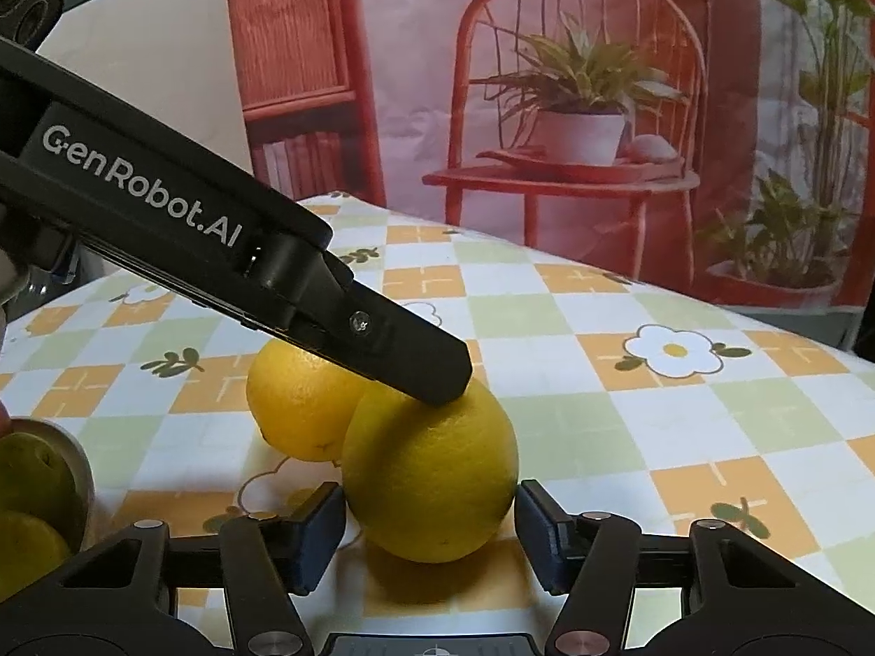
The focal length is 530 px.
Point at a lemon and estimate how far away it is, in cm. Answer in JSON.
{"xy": [428, 478], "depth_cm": 12.1}
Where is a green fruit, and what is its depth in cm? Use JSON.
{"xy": [8, 551], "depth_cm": 11.3}
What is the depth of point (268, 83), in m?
0.670
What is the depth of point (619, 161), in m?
0.732
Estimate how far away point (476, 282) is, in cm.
34.5
